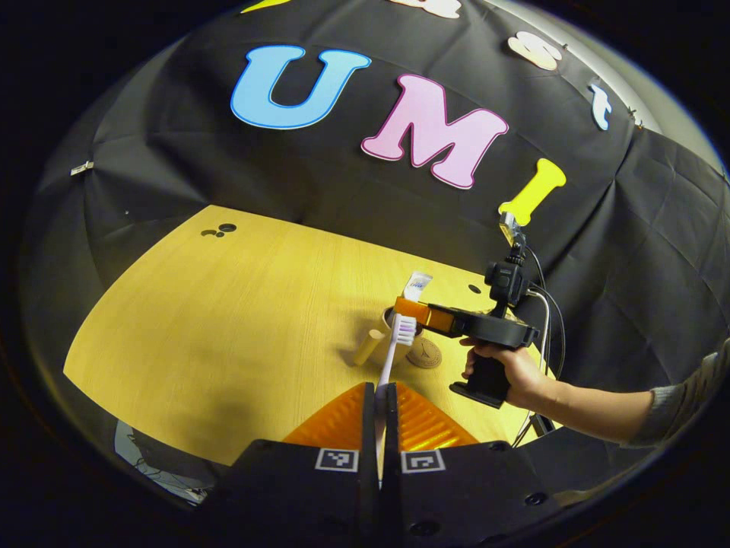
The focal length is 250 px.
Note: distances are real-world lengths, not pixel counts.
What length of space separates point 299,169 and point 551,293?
1128 millimetres

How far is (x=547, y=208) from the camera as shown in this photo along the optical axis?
0.670 m

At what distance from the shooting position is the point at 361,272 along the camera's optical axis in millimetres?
660

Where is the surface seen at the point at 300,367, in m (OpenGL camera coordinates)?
(-0.107, -0.171, -0.362)

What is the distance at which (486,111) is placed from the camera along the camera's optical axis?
18.21 inches

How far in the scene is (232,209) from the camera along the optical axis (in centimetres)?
70.3

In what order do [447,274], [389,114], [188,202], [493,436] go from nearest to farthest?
[493,436] → [389,114] → [188,202] → [447,274]

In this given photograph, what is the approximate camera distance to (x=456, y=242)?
0.805 metres

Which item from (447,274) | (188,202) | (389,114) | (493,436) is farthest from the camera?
(447,274)

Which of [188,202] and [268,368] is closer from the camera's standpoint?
[268,368]

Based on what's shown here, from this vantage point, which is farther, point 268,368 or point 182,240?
point 182,240

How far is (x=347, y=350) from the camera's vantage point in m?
0.424

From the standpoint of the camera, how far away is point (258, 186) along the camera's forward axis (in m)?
0.644

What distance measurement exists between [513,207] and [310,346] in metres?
0.775

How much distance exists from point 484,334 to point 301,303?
36.6 centimetres

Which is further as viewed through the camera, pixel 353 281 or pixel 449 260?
pixel 449 260

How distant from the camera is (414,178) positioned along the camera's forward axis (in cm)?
63.7

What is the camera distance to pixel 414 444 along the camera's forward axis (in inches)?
2.90

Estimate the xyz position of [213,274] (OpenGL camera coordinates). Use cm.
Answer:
(-33.3, 0.1, -46.0)

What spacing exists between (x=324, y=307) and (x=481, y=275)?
2.347 ft

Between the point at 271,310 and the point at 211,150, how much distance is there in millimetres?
554

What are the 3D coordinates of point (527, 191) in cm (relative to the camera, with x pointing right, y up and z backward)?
(53.4, 31.9, -63.7)

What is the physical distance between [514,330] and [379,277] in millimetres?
472
